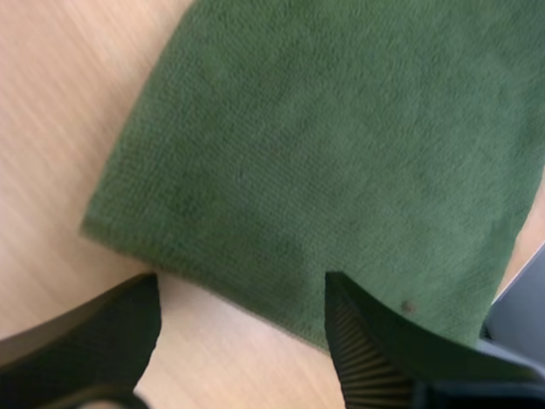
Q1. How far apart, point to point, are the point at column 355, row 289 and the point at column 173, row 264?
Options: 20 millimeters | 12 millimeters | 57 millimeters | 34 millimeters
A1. 57 millimeters

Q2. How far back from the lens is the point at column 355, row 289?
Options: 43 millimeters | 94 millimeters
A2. 94 millimeters

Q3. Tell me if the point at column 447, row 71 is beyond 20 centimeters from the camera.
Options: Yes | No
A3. No

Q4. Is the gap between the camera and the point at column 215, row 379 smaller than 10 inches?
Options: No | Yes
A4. Yes

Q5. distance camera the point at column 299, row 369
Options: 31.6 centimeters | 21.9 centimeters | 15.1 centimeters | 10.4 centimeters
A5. 15.1 centimeters

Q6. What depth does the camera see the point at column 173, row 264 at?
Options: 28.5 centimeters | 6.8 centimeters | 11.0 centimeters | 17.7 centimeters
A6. 11.0 centimeters

